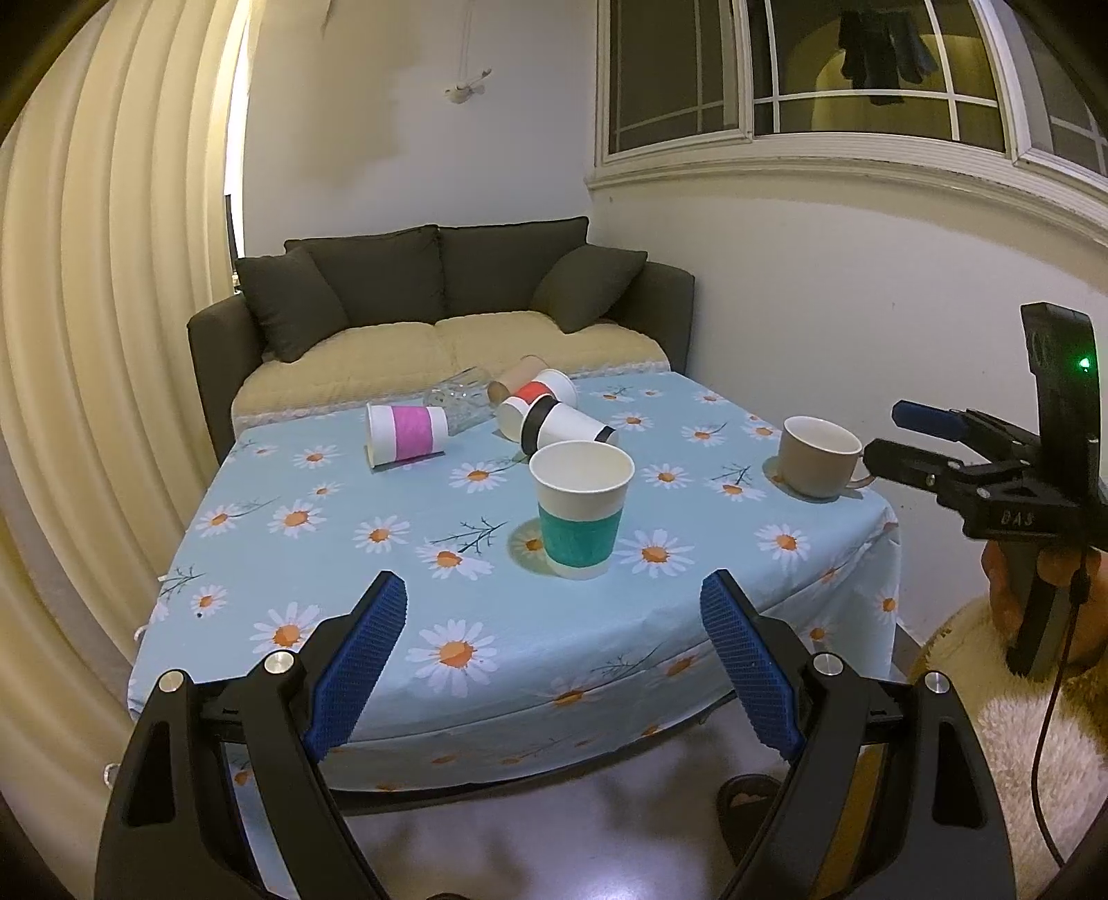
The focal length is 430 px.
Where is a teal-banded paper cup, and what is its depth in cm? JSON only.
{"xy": [586, 536], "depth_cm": 30.0}
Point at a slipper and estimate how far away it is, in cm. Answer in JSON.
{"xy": [744, 801], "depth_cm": 43.7}
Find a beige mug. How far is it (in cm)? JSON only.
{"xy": [817, 457], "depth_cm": 39.2}
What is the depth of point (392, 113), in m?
1.06
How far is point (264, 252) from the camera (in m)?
1.15
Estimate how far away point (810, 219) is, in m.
0.67
